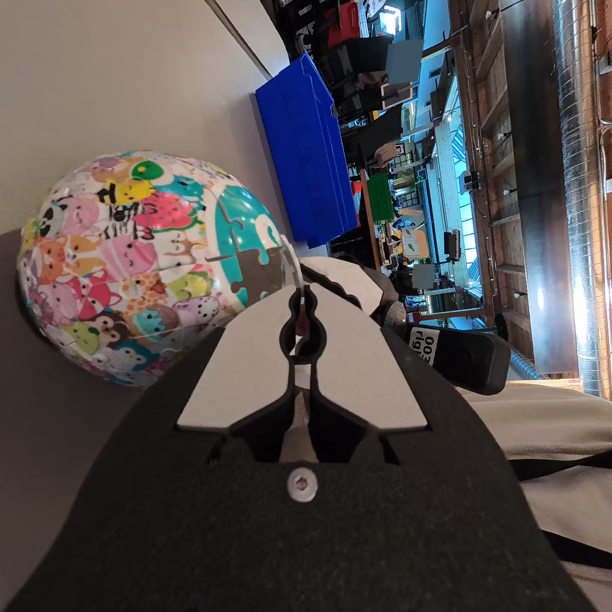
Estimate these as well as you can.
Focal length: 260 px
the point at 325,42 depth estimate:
223.0 cm
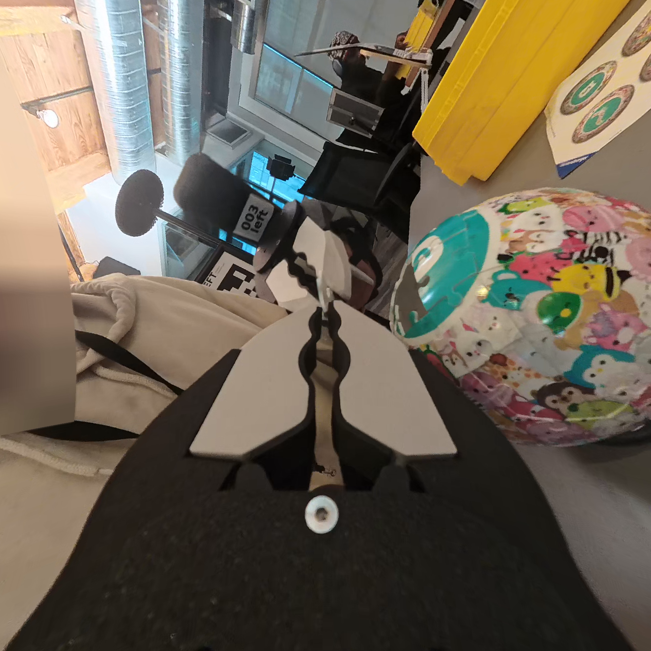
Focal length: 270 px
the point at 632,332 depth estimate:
8.7 cm
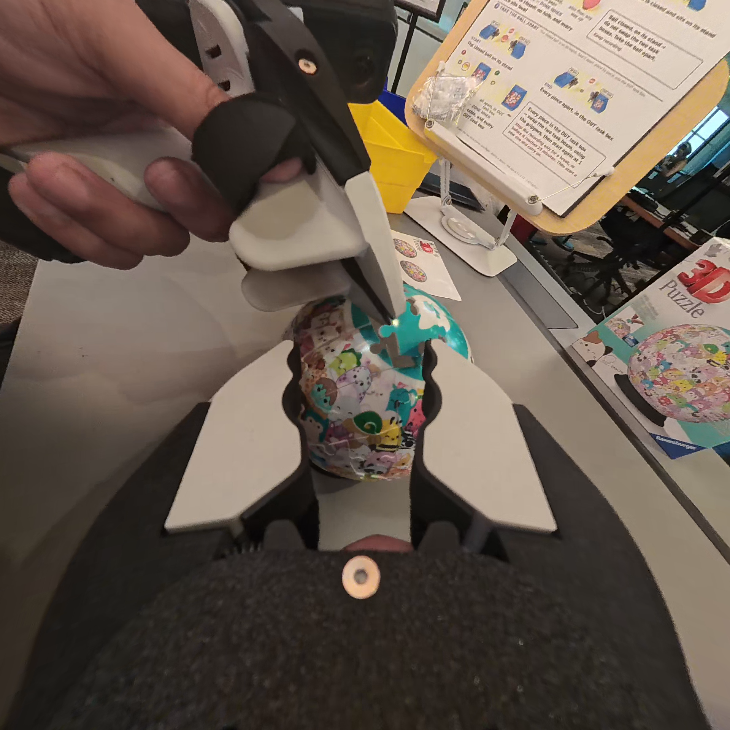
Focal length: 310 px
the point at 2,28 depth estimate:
8.2 cm
